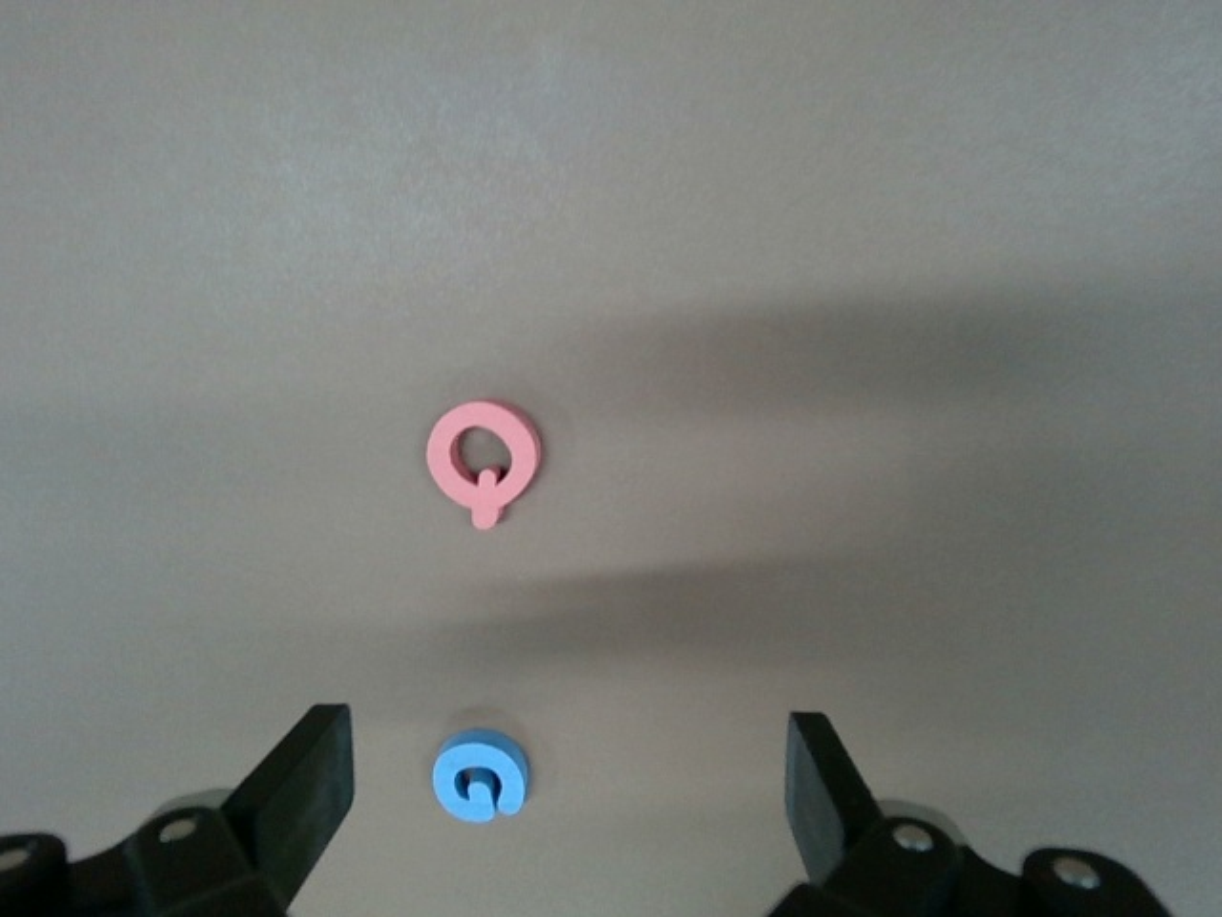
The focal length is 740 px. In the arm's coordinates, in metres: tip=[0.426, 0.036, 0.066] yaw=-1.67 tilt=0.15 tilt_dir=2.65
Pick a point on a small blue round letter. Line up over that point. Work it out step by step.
Small blue round letter: at (478, 780)
Spot straight below the gripper: (598, 606)
Error right in the image ≈ -0.043 m
Error up in the image ≈ -0.063 m
Image right, in the arm's axes = (cos(yaw), sin(yaw)) = (cos(-1.67), sin(-1.67)) = (-0.099, -0.995)
Image up, in the arm's axes = (-sin(yaw), cos(yaw)) = (0.995, -0.099)
Move = error right × image right + error up × image up = -0.043 × (-0.099, -0.995) + (-0.063) × (0.995, -0.099) = (-0.058, 0.049) m
New position = tip + move = (0.426, 0.036) + (-0.058, 0.049) = (0.368, 0.085) m
Distance to move = √((-0.058)² + 0.049²) = 0.076 m
Lined up before moving (within 0.02 m)? 0.076 ≥ 0.02, so no
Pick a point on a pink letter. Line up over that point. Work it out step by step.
Pink letter: at (485, 459)
Spot straight below the gripper: (598, 606)
Error right in the image ≈ -0.033 m
Error up in the image ≈ 0.050 m
Image right, in the arm's axes = (cos(yaw), sin(yaw)) = (cos(-1.67), sin(-1.67)) = (-0.099, -0.995)
Image up, in the arm's axes = (-sin(yaw), cos(yaw)) = (0.995, -0.099)
Move = error right × image right + error up × image up = -0.033 × (-0.099, -0.995) + 0.050 × (0.995, -0.099) = (0.053, 0.028) m
New position = tip + move = (0.426, 0.036) + (0.053, 0.028) = (0.479, 0.064) m
Distance to move = √(0.053² + 0.028²) = 0.060 m
Lined up before moving (within 0.02 m)? 0.060 ≥ 0.02, so no
